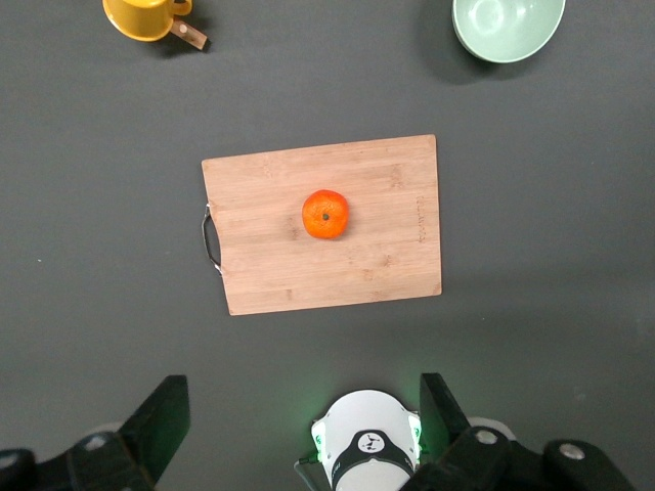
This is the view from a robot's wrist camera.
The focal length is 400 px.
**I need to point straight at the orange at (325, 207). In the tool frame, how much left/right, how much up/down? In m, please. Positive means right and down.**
0.004, -0.086

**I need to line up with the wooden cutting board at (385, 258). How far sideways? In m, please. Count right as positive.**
0.091

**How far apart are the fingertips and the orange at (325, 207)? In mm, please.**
374

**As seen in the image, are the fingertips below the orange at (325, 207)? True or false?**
True.

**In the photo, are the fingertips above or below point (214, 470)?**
Above.

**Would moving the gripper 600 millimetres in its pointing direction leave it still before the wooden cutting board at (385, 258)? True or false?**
False.

